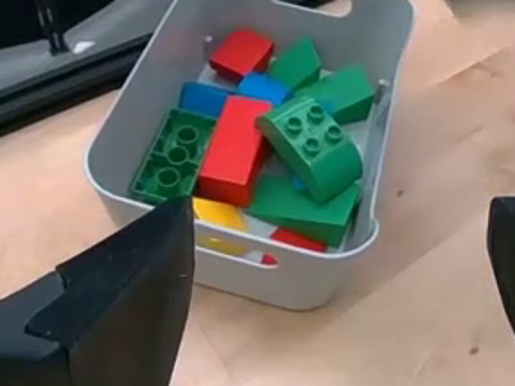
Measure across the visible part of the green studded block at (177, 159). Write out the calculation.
Physical size ≈ 3.0 cm
Edges: (150, 151), (198, 166)
Apparent size = √((198 − 150)² + (166 − 151)²) = 50 px
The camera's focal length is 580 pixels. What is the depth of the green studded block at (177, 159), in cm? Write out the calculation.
Depth = focal length × physical size ÷ apparent size = 580 × 3.0 ÷ 50 = 34.8 cm
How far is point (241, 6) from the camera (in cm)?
40.1
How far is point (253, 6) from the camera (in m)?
0.40
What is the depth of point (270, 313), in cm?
31.3
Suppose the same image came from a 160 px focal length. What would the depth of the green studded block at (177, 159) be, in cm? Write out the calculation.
Depth = focal length × physical size ÷ apparent size = 160 × 3.0 ÷ 50 = 9.6 cm
